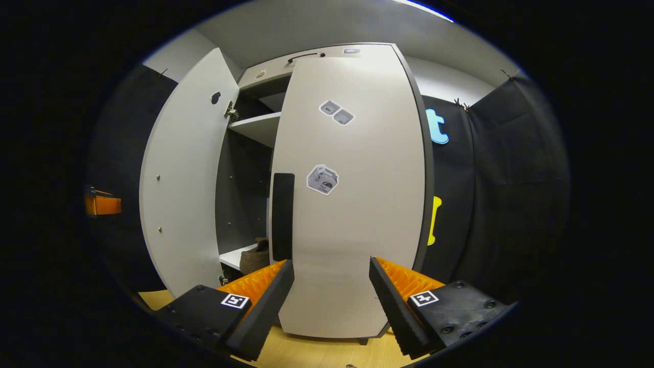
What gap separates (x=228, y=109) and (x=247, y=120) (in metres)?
0.09

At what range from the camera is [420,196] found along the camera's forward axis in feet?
0.73

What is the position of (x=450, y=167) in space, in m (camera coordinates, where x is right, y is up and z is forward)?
(0.743, 0.144, 0.767)

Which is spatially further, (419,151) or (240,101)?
(240,101)

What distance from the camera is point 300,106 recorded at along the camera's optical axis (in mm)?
268

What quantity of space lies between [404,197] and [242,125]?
18.82 inches

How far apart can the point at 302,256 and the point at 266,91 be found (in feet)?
1.84

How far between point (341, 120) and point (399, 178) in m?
0.14

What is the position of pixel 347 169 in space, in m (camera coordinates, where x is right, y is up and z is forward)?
(0.029, 0.033, 0.248)

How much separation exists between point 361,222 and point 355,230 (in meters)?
0.02

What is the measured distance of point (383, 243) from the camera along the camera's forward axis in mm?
230

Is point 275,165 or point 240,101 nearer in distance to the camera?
point 275,165

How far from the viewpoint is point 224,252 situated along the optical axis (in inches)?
15.23

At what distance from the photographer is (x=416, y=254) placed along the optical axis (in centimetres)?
21.8

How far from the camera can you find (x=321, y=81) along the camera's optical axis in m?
0.27

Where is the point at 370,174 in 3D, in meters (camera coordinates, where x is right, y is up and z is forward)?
(0.064, 0.024, 0.240)

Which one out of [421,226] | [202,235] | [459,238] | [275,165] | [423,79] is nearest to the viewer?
[421,226]

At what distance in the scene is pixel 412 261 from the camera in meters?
0.22

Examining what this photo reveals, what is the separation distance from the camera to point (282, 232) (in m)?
0.23

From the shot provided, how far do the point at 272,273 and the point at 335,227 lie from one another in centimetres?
14.5

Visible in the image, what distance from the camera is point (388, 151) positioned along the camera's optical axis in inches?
9.30

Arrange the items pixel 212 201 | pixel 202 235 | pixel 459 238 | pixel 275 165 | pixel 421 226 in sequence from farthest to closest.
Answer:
1. pixel 459 238
2. pixel 212 201
3. pixel 202 235
4. pixel 275 165
5. pixel 421 226
